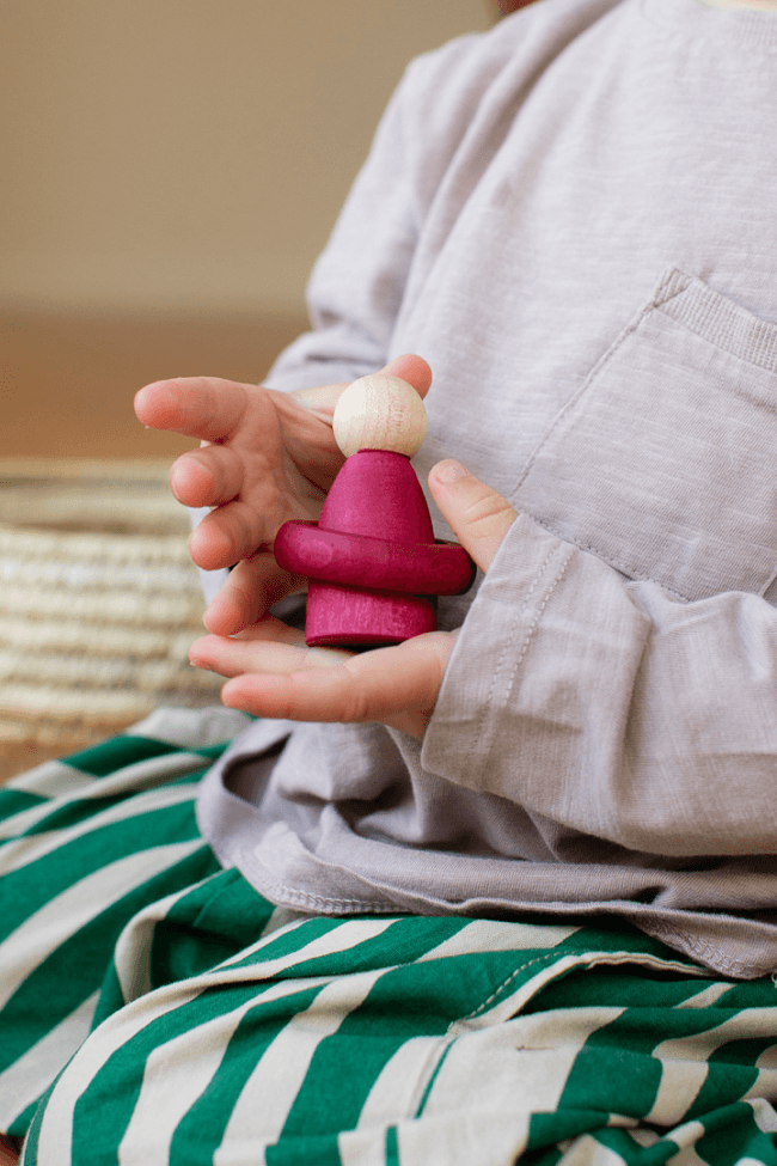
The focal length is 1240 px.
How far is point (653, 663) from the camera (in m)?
0.297
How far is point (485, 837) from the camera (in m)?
0.351
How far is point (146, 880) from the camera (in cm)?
38.7
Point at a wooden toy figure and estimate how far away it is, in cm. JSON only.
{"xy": [373, 530], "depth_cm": 29.7}
